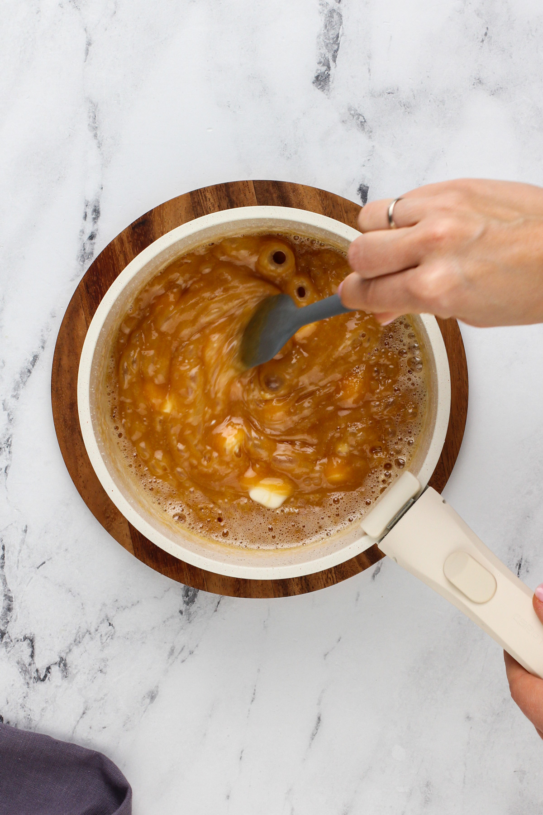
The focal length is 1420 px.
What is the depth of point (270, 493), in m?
0.81
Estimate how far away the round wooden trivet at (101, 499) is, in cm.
79.7
